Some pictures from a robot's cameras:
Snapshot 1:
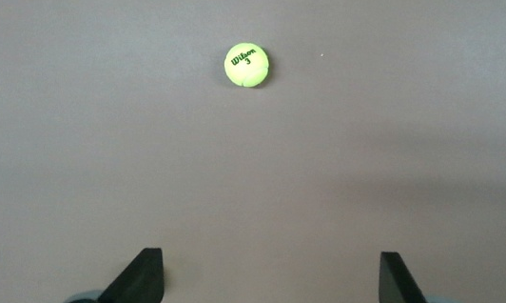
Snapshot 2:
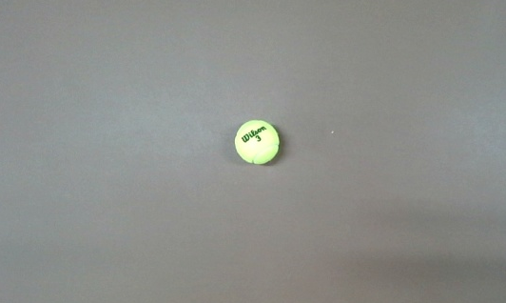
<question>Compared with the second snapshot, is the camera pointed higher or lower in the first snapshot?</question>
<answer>lower</answer>
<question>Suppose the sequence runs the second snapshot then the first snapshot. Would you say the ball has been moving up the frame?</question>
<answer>yes</answer>
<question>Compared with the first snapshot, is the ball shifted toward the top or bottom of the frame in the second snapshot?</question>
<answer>bottom</answer>
